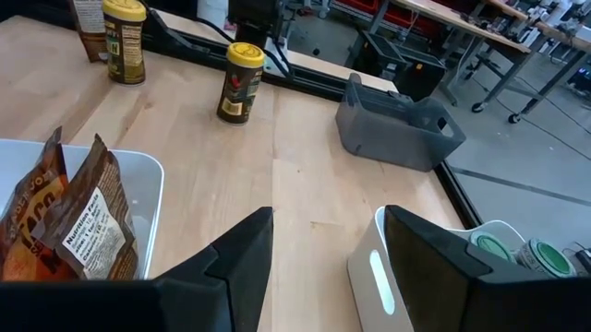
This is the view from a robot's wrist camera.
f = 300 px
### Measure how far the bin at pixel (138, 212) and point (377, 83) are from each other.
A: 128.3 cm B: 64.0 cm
B

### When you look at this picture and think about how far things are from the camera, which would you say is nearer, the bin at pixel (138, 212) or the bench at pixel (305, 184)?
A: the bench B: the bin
B

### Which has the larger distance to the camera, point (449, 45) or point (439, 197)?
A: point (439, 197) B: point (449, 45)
B

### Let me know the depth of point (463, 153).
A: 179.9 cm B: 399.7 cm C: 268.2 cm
C

